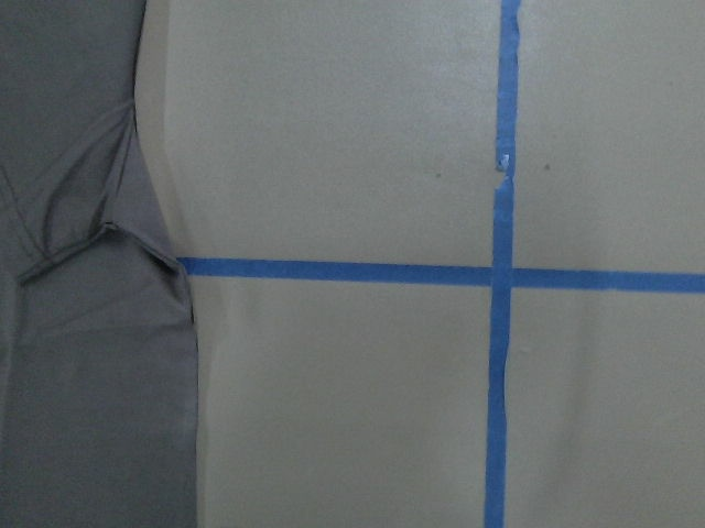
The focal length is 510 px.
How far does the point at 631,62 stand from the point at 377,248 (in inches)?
6.27

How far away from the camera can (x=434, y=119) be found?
10.43 inches

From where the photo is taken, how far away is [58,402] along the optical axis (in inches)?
10.83

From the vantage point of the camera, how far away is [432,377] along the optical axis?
260 mm

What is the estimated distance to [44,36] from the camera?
28.6 centimetres

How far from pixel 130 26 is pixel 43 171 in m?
0.094

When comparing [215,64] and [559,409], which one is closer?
[559,409]

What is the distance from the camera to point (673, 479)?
0.249 meters

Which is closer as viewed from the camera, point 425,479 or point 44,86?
point 425,479

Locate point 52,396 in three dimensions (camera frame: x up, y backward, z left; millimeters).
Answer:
(-73, -276, 164)

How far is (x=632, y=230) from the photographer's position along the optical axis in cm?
25.4

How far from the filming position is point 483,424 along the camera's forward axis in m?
0.257

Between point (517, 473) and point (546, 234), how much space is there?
0.121 meters

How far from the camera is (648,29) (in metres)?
0.257

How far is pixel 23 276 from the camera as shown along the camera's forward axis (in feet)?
0.917

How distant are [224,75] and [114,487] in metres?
0.230

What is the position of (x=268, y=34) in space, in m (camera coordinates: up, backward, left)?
(0.123, -0.275, 0.046)

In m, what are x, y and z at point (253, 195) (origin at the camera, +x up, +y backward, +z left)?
(0.036, -0.272, 0.053)

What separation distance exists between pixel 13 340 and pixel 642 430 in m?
0.333

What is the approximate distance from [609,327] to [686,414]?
0.183 ft

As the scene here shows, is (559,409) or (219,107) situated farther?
(219,107)
